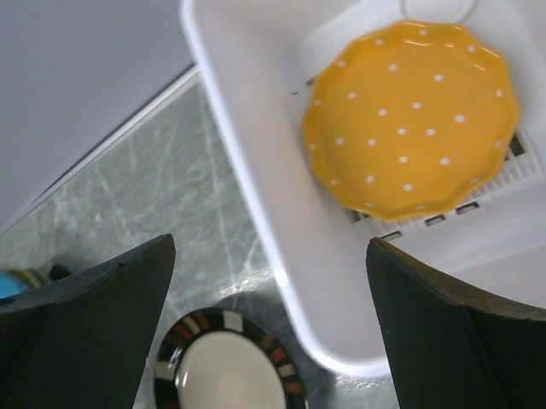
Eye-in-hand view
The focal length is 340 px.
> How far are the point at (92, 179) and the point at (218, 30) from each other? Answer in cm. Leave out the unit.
39.5
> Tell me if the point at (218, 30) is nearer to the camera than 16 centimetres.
no
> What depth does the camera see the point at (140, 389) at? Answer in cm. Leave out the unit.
51.8
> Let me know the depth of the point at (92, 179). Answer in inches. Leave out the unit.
22.4
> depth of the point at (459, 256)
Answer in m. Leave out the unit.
0.324
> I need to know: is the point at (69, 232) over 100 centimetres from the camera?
no
